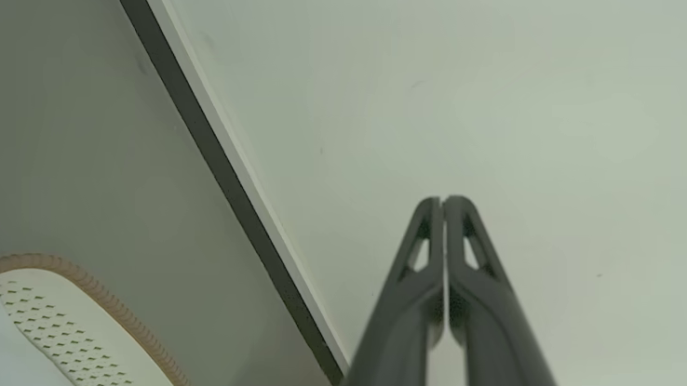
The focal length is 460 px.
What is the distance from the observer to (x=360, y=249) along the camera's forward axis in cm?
81.5

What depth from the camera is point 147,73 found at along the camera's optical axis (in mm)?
712

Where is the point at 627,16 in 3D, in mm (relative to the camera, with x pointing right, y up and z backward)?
(360, 227, -512)

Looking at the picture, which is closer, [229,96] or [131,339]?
[131,339]

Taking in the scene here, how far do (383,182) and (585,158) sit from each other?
315 millimetres

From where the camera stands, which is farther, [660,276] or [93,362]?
[660,276]

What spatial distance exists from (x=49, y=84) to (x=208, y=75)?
0.20m

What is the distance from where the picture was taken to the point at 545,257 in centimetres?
72.4

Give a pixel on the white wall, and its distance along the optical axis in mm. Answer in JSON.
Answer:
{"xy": [675, 51], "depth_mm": 514}

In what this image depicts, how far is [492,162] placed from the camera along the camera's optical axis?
2.177ft

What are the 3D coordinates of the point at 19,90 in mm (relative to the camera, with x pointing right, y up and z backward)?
(-345, 111, -545)

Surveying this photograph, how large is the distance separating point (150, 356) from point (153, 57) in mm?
441

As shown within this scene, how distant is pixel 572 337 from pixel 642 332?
0.13m

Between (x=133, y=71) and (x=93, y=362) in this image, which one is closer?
(x=93, y=362)

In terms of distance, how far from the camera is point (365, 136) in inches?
27.55

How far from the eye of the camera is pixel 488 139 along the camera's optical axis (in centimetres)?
64.7

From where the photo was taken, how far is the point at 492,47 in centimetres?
58.0

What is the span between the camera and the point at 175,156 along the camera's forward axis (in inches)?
29.10
